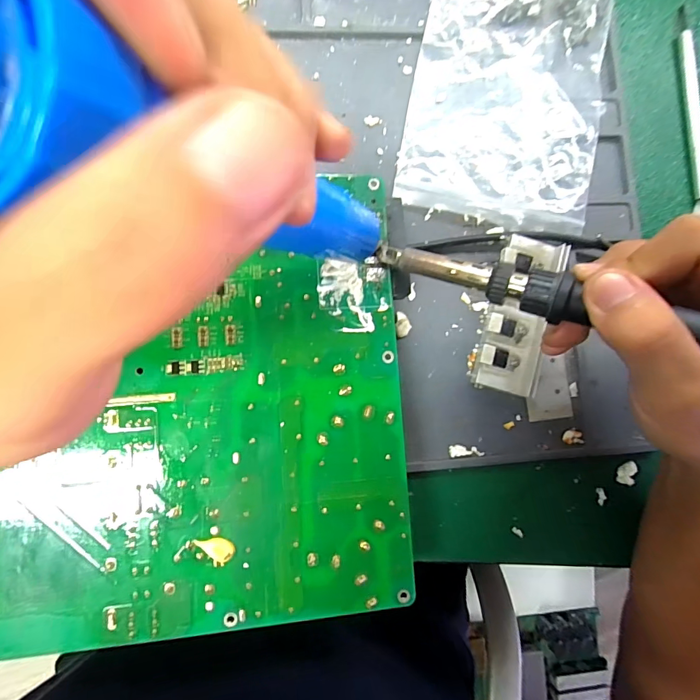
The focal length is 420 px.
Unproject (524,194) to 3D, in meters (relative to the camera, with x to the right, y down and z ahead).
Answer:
(0.107, -0.097, 0.259)

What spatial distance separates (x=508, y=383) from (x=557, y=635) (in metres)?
0.864

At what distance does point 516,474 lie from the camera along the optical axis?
0.260m

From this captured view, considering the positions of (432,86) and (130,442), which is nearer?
(130,442)

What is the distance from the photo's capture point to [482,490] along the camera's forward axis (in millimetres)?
256

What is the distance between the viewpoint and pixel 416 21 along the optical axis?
0.256 metres

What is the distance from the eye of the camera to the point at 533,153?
0.262 m

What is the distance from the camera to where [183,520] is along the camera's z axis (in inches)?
7.60

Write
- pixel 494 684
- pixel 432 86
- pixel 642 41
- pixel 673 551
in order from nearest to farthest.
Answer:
pixel 673 551, pixel 432 86, pixel 642 41, pixel 494 684

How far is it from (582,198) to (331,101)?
0.167 metres

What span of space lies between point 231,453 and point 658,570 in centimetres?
23.0

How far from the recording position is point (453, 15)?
9.94 inches

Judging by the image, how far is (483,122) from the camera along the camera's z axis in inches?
10.24

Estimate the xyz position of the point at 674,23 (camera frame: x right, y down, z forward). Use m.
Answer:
(0.220, -0.222, 0.284)

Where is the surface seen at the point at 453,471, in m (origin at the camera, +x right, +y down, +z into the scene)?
(0.060, 0.071, 0.253)

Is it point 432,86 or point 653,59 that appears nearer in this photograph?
point 432,86

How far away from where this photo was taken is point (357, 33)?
0.249m

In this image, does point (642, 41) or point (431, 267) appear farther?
point (642, 41)

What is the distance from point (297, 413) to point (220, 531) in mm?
64

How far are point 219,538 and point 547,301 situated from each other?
0.180 meters

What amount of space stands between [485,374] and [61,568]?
0.746 feet

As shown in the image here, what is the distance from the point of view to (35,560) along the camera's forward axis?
0.595ft

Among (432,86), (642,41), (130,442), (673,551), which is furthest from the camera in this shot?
(642,41)
